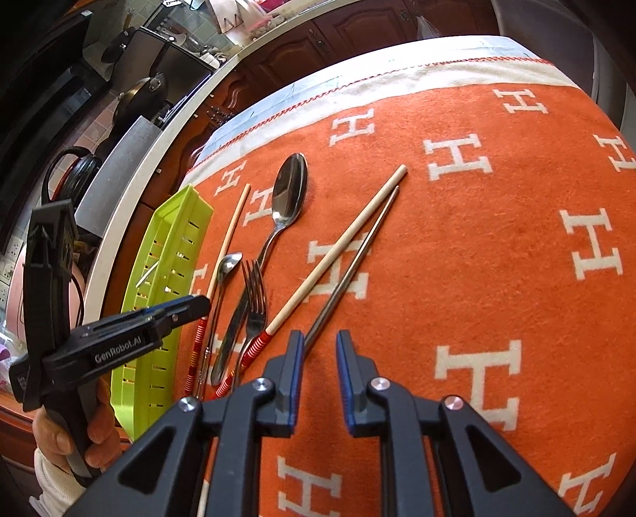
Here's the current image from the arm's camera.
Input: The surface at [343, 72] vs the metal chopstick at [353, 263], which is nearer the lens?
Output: The metal chopstick at [353, 263], I think.
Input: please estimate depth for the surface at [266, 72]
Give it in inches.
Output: Estimated at 30.3 inches.
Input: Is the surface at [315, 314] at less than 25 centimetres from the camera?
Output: Yes
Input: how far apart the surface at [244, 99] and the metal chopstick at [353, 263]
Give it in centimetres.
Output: It's about 93.4 centimetres.
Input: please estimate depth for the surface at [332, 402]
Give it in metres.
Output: 0.124 metres or so.
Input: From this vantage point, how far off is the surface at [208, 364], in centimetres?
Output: Maybe 18.5 centimetres.
